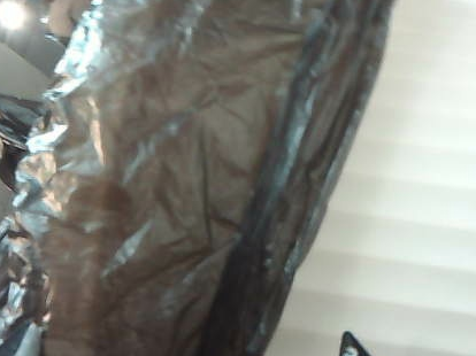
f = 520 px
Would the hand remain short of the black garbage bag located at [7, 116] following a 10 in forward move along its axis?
No.
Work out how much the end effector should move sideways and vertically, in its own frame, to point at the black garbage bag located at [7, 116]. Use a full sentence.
To center the black garbage bag located at [7, 116] on the tool axis, the gripper moves 3.2 in to the left and 0.9 in down.
